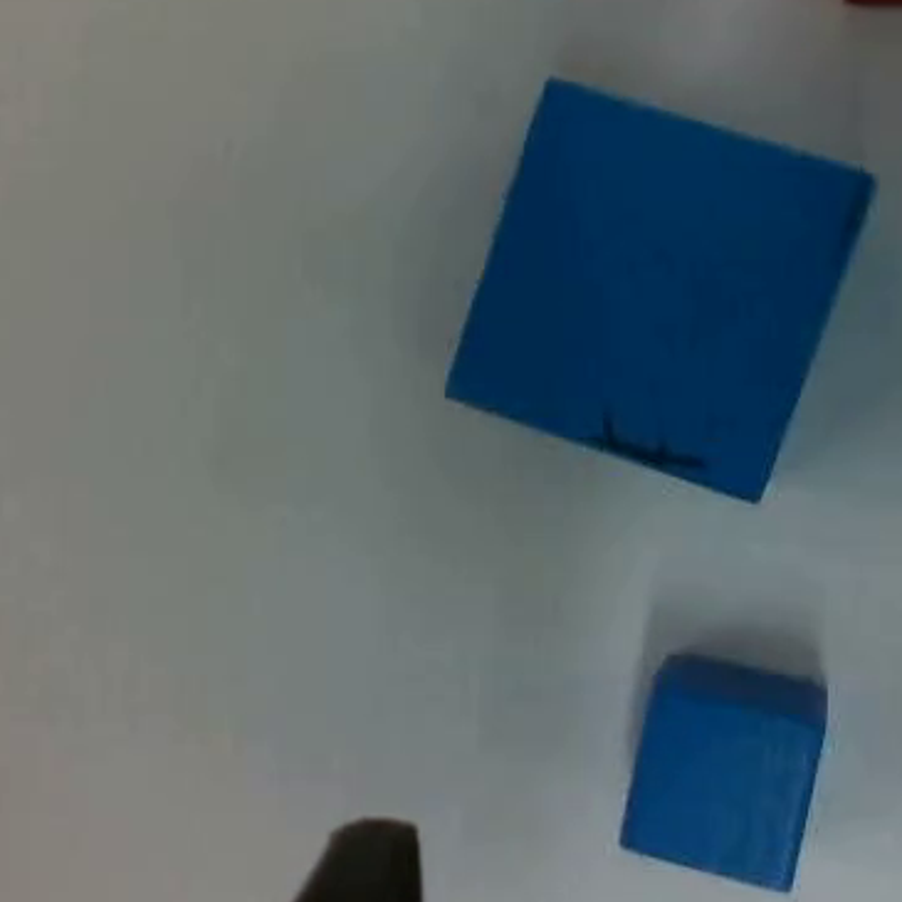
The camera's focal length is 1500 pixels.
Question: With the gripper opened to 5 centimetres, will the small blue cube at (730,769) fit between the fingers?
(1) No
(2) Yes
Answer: 2

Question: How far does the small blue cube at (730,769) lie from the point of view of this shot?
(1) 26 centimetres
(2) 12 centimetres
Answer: 1

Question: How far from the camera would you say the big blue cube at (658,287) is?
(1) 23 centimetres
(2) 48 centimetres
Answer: 1

